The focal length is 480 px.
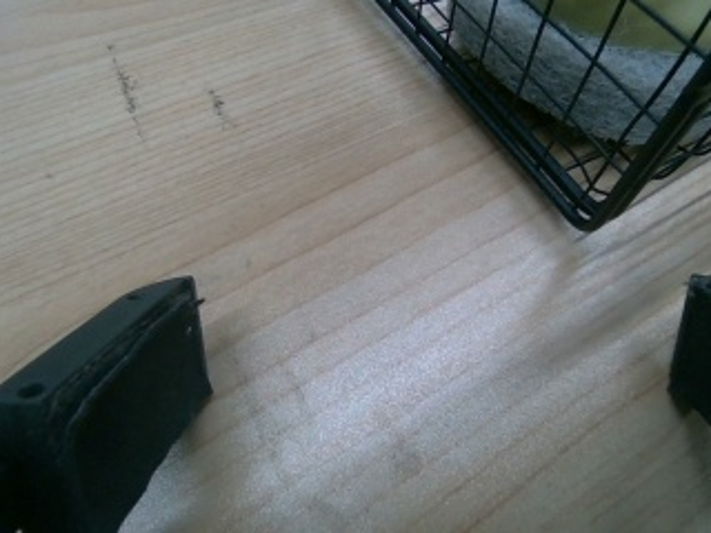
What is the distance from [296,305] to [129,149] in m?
0.063

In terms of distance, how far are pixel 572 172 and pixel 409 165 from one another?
0.041 m

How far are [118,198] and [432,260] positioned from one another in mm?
77

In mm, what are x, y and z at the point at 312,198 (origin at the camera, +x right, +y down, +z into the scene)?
(-10, -16, 118)

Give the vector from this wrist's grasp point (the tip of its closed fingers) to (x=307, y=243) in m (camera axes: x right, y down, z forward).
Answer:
(-0.028, -0.013, 0.000)

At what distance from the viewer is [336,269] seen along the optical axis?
10.9 centimetres

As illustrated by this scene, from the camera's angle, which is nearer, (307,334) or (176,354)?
(176,354)

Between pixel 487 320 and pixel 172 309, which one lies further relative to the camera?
pixel 487 320

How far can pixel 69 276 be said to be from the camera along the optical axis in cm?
11.2

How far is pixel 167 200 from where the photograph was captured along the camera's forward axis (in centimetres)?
12.0

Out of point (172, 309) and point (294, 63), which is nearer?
point (172, 309)

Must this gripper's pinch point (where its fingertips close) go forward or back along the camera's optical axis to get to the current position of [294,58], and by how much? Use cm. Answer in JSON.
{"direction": "forward", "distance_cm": 2.8}

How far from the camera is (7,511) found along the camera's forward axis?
55mm

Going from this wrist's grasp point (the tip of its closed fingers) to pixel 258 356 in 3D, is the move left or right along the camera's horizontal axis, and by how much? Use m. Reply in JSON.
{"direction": "left", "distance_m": 0.037}

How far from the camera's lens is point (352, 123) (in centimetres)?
12.9

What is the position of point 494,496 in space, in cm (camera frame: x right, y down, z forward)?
(2.6, 4.2, 8.7)

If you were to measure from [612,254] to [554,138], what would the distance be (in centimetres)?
3.3

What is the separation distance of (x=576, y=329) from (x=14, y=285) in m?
0.124

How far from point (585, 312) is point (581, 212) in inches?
0.87

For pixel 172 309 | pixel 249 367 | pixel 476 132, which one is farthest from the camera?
pixel 476 132

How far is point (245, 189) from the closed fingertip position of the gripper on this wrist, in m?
0.052

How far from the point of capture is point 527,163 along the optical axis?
0.364ft

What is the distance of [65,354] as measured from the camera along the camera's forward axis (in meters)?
0.063

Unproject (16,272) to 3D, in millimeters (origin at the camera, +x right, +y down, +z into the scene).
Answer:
(-76, 1, 113)

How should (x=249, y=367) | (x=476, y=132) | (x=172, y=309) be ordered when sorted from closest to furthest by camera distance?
(x=172, y=309) < (x=249, y=367) < (x=476, y=132)

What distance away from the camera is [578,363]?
0.316 feet

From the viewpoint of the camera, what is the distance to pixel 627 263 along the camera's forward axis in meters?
0.106
